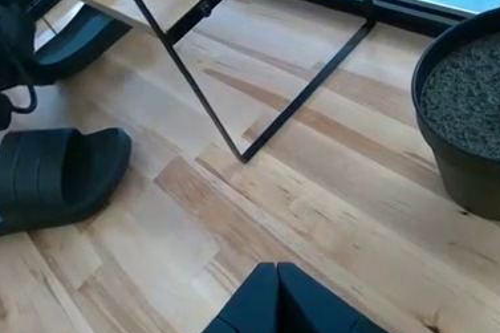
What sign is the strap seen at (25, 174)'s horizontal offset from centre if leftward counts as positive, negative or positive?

positive

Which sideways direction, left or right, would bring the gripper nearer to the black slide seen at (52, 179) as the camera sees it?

left

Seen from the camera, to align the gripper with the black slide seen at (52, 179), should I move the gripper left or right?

left

